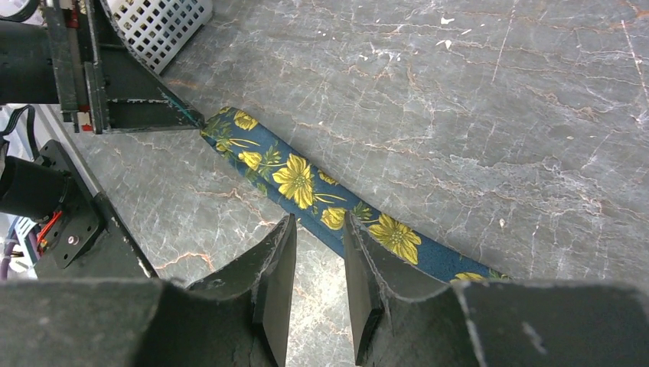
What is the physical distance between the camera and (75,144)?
44.6 cm

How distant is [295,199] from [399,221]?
83mm

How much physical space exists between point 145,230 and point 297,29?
26.7cm

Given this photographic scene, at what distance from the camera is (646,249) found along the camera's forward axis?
0.624 feet

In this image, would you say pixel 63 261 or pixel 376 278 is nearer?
pixel 376 278

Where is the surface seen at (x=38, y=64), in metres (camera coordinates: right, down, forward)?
(-0.198, -0.084, 0.229)

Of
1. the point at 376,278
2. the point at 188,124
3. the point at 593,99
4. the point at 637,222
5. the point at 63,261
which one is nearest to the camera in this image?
the point at 376,278

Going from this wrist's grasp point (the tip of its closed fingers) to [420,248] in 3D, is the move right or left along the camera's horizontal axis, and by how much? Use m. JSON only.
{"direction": "right", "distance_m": 0.067}

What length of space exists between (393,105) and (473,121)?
0.065 metres

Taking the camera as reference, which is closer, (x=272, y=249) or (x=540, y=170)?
(x=272, y=249)

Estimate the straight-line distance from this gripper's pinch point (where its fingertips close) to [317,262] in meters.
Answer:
0.121

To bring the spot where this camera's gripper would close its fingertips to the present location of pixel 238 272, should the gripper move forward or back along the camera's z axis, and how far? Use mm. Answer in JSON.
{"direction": "back", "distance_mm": 67}

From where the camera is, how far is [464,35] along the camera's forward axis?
0.913ft

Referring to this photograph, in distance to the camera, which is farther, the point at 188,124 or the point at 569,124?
the point at 188,124

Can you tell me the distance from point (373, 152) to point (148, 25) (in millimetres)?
287

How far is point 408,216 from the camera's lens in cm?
24.7

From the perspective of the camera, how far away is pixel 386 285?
0.072 m

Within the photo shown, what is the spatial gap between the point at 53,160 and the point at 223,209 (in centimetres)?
29.3

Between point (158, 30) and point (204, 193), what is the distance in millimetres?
199

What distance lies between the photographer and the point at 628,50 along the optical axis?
0.227 meters

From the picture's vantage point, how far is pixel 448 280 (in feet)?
0.683

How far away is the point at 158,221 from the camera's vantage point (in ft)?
1.122

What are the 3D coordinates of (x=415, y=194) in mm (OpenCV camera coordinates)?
(70, 8, 250)

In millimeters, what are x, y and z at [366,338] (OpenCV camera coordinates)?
(10, 35, 75)

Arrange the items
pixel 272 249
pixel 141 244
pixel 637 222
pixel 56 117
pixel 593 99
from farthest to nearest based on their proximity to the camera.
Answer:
pixel 56 117 > pixel 141 244 > pixel 593 99 > pixel 637 222 > pixel 272 249

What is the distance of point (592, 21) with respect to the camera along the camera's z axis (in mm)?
242

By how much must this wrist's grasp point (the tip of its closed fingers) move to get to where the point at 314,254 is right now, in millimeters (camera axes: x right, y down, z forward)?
(-5, 40, 116)
